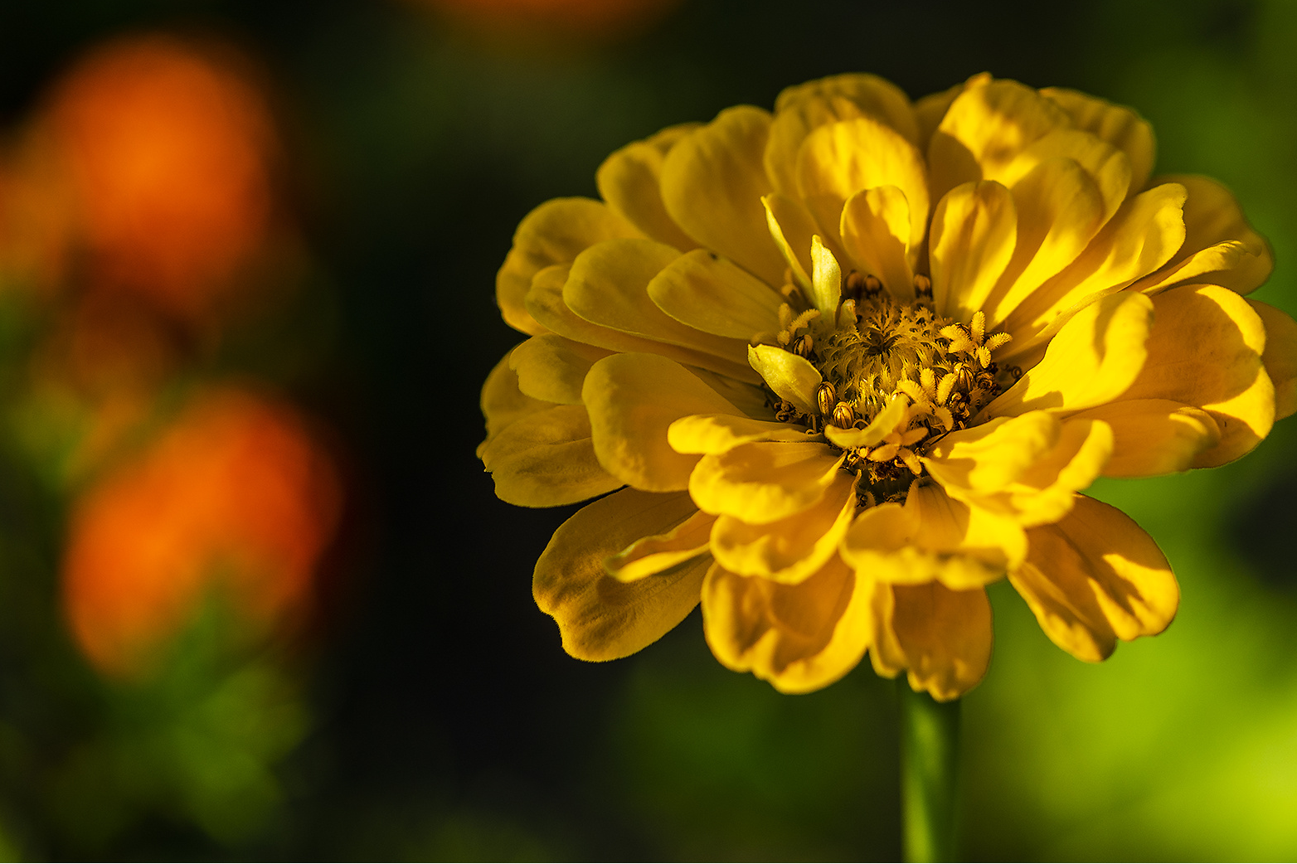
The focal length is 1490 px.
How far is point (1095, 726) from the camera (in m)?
0.241
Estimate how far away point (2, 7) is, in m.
0.256
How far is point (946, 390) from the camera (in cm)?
13.0
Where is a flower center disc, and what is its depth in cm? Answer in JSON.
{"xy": [894, 384], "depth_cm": 13.0}
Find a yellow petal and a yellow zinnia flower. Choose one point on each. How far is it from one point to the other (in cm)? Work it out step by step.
Yellow petal: pixel (615, 338), depth: about 12.8 cm
Yellow zinnia flower: pixel (874, 377), depth: about 13.1 cm
Difference across the image: about 2.3 cm
Depth difference = 13.1 - 12.8 = 0.3 cm
Distance = sqrt(difference across the image^2 + depth difference^2) = sqrt(2.3^2 + 0.3^2) = 2.3 cm
